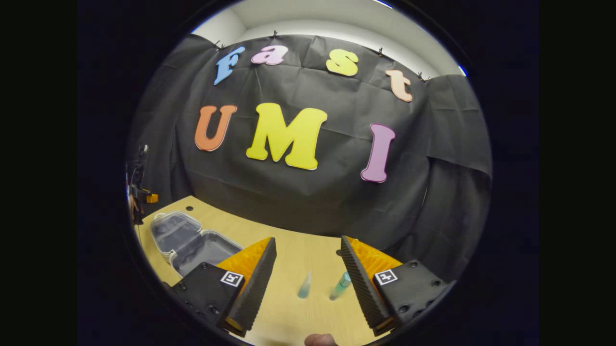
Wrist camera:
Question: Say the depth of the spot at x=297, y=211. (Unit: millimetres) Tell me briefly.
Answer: Approximately 783 millimetres.

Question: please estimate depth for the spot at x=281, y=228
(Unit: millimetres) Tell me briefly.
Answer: About 801 millimetres.

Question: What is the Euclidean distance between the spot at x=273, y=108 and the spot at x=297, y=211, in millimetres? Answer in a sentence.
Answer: I'd say 595 millimetres.

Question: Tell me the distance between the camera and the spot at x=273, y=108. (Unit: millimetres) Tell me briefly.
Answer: 669 millimetres.

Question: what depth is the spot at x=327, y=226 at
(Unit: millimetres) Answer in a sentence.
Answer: I'd say 796 millimetres.

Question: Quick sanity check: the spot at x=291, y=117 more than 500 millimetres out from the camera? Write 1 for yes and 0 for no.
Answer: 1

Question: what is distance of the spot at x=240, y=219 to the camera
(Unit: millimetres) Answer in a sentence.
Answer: That's 774 millimetres.

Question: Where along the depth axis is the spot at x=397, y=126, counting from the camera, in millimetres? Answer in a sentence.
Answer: It's 671 millimetres away.

